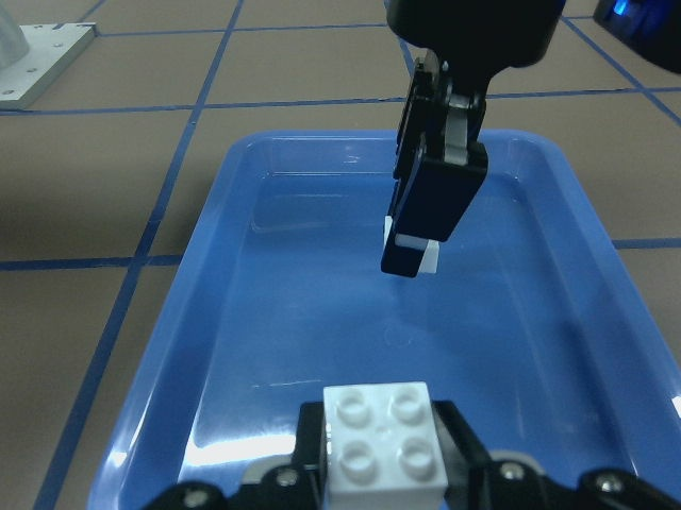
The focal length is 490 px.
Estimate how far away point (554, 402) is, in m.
0.26
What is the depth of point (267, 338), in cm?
29.8
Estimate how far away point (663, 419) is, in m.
0.23
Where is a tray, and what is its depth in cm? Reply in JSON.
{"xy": [530, 329], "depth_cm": 29.7}
